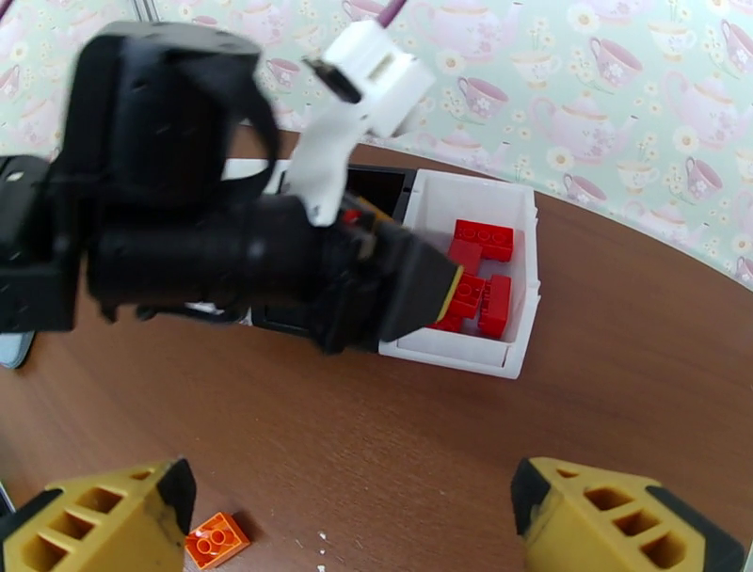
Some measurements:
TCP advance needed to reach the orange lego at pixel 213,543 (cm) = 6.8
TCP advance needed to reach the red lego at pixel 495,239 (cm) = 31.5
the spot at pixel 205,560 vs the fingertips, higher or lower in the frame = lower
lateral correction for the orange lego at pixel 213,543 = left
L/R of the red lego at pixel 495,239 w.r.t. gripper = right
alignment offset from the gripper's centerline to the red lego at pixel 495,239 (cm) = right: 13.6; down: 4.8
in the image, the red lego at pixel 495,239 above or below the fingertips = above
